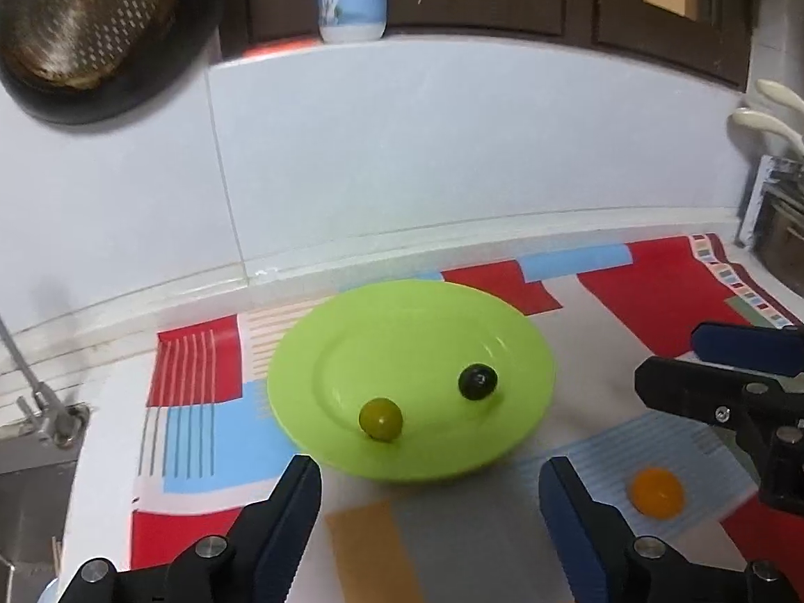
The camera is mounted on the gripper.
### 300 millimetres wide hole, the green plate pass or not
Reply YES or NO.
YES

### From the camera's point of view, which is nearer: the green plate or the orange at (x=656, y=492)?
The orange

